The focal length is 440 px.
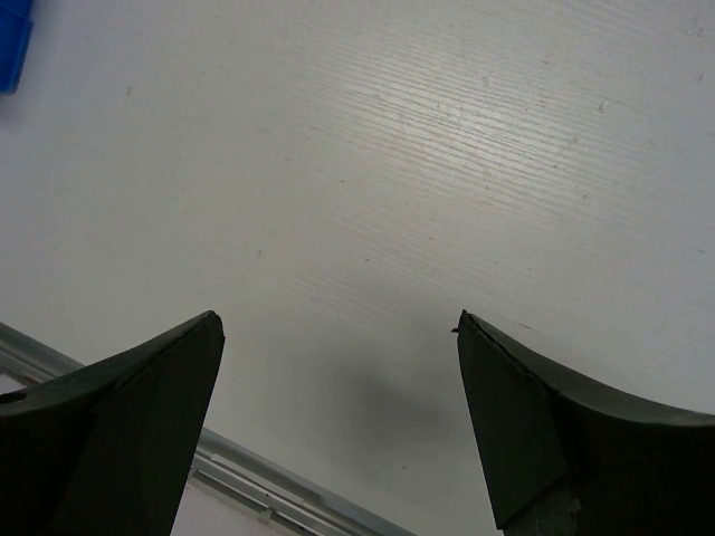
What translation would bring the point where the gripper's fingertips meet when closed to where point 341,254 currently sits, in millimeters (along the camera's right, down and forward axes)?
(-4, -30, 127)

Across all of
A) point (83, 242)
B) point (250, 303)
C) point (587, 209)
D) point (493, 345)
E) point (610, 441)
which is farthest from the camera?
point (83, 242)

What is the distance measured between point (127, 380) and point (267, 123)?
22.4 cm

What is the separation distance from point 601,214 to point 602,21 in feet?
0.34

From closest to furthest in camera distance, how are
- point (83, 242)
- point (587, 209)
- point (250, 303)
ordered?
point (587, 209)
point (250, 303)
point (83, 242)

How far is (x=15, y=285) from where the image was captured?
1.104ft

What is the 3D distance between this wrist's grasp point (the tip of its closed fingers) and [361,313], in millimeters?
129

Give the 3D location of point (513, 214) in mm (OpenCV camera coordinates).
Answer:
(90, -34, 252)

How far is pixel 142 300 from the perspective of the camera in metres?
0.31

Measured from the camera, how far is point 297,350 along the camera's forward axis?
11.40 inches

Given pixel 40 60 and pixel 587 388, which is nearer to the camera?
pixel 587 388

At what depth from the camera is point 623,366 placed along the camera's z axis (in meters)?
0.25

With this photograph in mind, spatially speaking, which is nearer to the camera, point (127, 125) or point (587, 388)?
point (587, 388)

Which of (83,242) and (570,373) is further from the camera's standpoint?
(83,242)

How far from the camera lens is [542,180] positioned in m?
0.25

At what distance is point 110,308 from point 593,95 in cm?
34.5

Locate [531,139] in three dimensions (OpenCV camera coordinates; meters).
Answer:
(0.098, -0.077, 0.246)

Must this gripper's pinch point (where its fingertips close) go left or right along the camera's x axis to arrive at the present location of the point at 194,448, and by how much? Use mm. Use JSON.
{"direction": "left", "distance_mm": 41}

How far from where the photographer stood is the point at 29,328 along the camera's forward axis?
1.109 feet

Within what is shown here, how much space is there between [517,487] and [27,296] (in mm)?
378

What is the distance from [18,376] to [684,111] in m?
0.49

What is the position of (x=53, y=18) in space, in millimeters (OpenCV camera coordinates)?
(-214, -180, 304)

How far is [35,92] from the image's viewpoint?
1.030ft

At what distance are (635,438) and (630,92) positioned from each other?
241 millimetres

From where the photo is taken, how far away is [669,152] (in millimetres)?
232

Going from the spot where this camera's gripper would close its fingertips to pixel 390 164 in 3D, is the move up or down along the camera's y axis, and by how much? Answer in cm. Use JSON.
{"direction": "up", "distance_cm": 8.3}

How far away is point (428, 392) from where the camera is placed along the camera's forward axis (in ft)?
0.90
